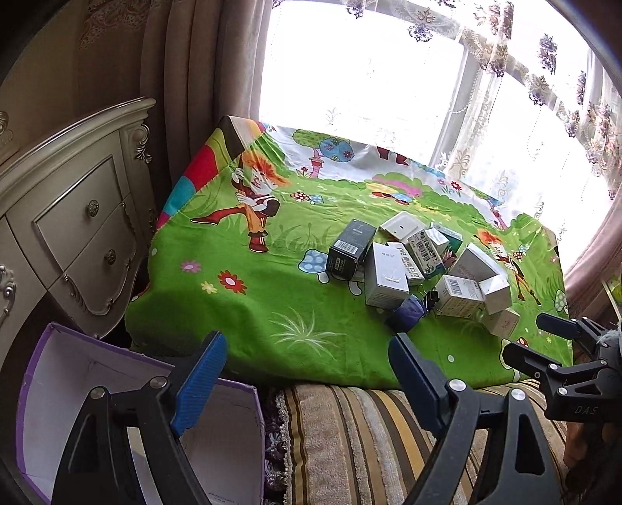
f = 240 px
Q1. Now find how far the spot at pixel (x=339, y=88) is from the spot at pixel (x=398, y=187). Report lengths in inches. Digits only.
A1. 13.0

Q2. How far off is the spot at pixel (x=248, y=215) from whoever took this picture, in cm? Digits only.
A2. 36.9

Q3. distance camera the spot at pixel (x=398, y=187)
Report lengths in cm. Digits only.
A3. 58.1

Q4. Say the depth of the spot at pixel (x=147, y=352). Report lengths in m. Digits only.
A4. 0.264

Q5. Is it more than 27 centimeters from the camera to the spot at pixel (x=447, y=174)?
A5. yes

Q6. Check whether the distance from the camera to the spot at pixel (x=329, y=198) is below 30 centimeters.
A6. no

